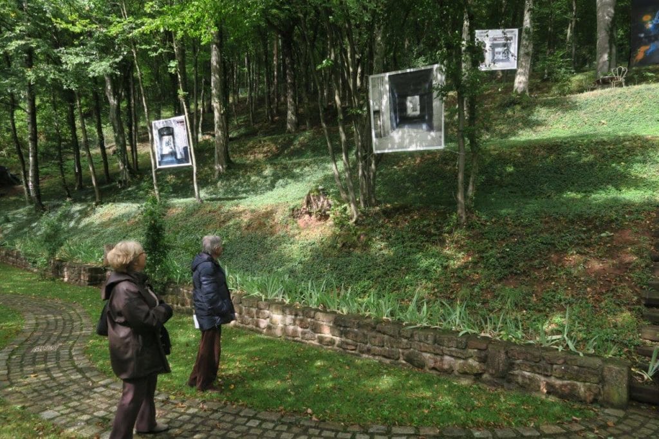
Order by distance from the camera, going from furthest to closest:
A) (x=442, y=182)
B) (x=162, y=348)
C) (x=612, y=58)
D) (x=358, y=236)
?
(x=612, y=58), (x=442, y=182), (x=358, y=236), (x=162, y=348)

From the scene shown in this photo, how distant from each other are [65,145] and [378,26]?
28395 mm

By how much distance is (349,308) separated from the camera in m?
5.75

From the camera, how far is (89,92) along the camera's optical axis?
19.5 m

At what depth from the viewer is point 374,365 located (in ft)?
16.2

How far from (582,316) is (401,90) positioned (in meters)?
5.11

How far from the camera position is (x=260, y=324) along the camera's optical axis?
20.4 feet

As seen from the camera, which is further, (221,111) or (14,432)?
(221,111)

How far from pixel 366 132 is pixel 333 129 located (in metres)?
9.67

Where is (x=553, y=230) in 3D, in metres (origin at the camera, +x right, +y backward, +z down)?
(3.89, -6.73, 0.18)

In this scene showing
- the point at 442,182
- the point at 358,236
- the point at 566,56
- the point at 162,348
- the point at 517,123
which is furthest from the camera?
the point at 566,56

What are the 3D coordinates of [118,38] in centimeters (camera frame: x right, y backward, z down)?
(-734, -1345, -629)

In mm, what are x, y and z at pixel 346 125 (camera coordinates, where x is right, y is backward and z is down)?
(733, -16641, -4050)

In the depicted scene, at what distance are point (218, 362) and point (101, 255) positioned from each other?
8.82 meters

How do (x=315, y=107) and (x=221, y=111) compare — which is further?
(x=315, y=107)

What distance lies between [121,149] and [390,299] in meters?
17.3

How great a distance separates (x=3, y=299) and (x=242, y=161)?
10.9m

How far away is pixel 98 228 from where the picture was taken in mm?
14797

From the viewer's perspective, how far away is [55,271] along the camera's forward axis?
10.9 m

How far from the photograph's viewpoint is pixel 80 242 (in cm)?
1375

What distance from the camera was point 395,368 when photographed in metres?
4.85

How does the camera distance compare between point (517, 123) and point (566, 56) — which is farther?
point (566, 56)

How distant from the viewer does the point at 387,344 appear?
5.01 meters
